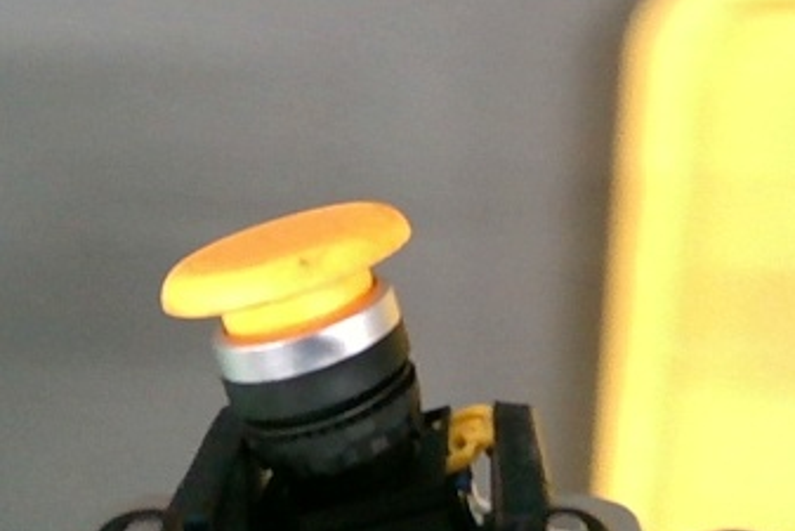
What does the yellow-capped button at (286, 274) measure lengthwise, in millimetres?

39 mm

